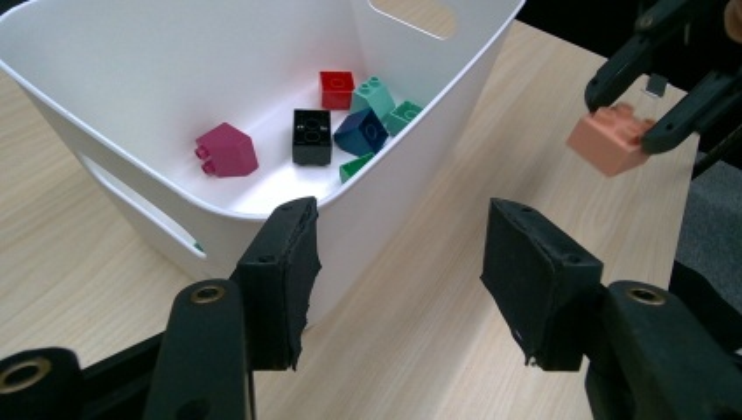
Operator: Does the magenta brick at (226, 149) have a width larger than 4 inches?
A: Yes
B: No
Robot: B
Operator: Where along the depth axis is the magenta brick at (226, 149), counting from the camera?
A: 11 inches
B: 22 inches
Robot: A
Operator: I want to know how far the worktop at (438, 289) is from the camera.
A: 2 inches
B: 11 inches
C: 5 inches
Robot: B
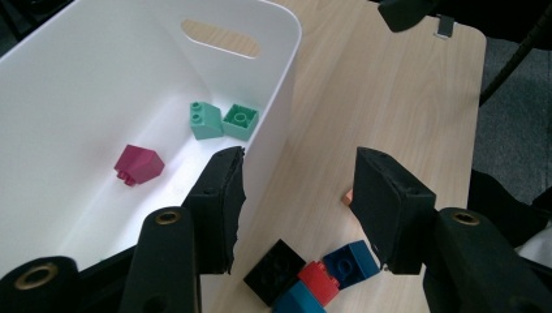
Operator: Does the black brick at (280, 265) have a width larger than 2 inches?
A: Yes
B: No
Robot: B
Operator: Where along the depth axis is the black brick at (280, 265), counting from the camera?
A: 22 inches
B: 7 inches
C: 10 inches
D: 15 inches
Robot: C
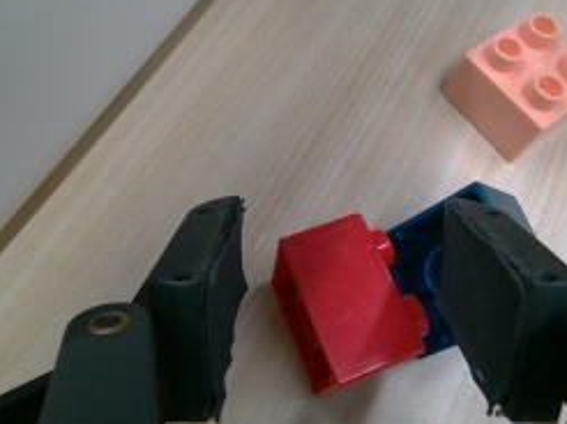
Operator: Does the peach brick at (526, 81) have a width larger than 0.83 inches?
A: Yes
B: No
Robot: A
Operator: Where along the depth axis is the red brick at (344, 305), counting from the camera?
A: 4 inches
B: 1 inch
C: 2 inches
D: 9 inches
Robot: A
